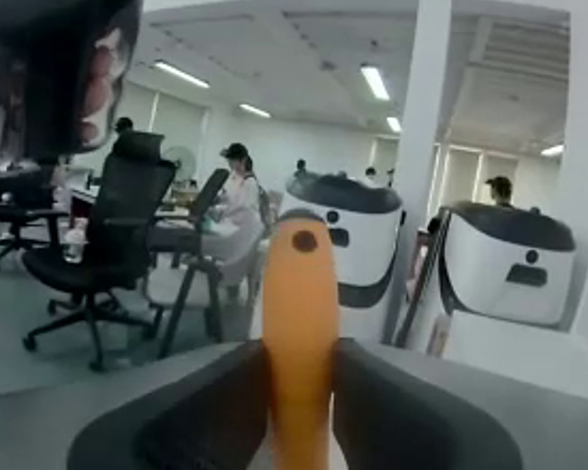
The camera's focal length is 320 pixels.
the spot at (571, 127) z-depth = 1.34 meters
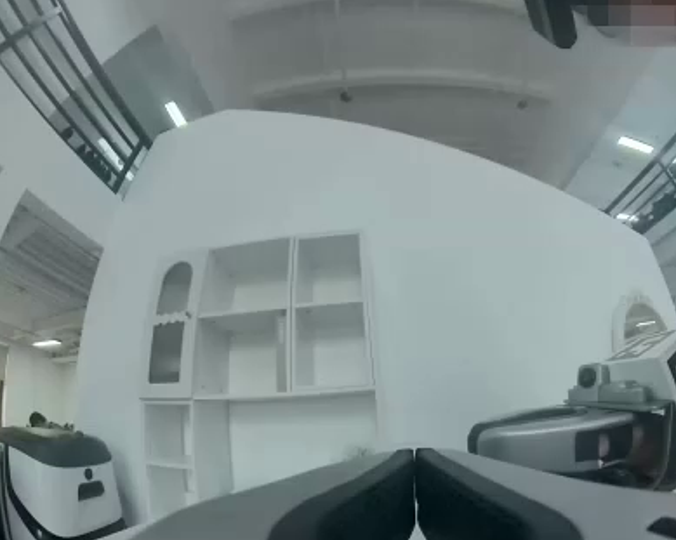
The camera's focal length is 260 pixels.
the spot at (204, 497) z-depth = 0.74 meters
